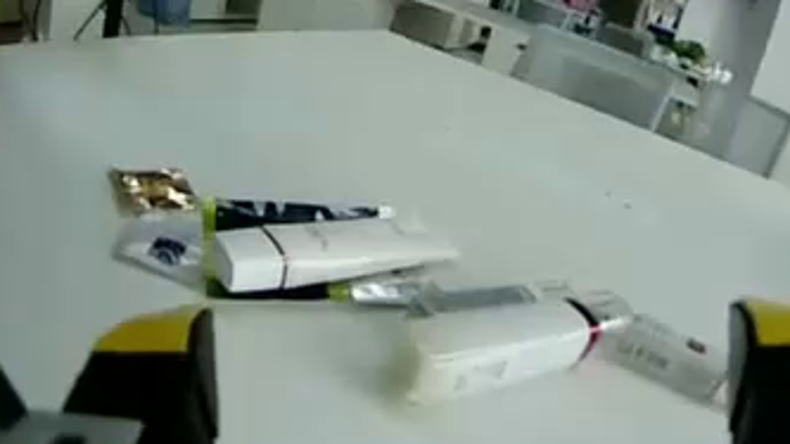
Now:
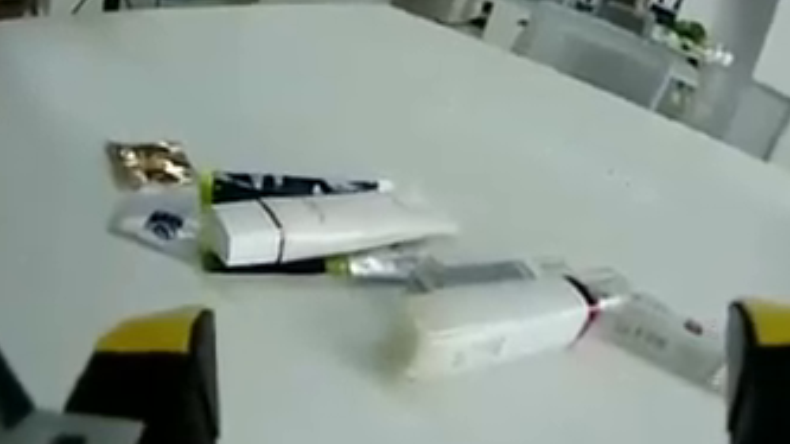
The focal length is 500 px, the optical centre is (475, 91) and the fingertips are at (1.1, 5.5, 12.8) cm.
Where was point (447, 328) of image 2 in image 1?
[449, 352]
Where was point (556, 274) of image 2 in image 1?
[557, 297]
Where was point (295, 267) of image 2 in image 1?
[298, 293]
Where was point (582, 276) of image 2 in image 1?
[583, 298]
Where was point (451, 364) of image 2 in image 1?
[453, 387]
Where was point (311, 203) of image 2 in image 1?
[313, 229]
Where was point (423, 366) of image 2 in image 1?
[425, 390]
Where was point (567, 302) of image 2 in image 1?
[569, 324]
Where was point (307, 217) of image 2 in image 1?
[309, 243]
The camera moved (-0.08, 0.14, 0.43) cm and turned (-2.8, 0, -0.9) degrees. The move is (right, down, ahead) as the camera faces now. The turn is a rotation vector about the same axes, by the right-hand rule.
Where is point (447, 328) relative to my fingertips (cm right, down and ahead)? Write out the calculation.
Match in image 1: (449, 352)
Lens distortion: too large to triangulate
Depth ≈ 22.8 cm
Right of the camera ≈ -1.4 cm
Down from the camera ≈ 11.8 cm
From the fingertips = (right, down, depth) − fingertips = (-1.4, 11.8, 22.8) − (1.1, 5.5, 12.8) = (-2.5, 6.3, 10.0) cm
Would closing now pinch that exact spot? no
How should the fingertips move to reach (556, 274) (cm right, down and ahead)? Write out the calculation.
Match in image 1: (557, 297)
Lens distortion: small
Without the rotation = (557, 297) rotated by (2.8, 0, 0.9) degrees = (552, 270)
Disparity in x = 552 − 556 = -4 px, too small to triangulate
Depth ≈ 32.6 cm
Right of the camera ≈ 5.6 cm
Down from the camera ≈ 12.6 cm
From the fingertips = (right, down, depth) − fingertips = (5.6, 12.6, 32.6) − (1.1, 5.5, 12.8) = (4.5, 7.1, 19.8) cm
Would closing now pinch that exact spot? no
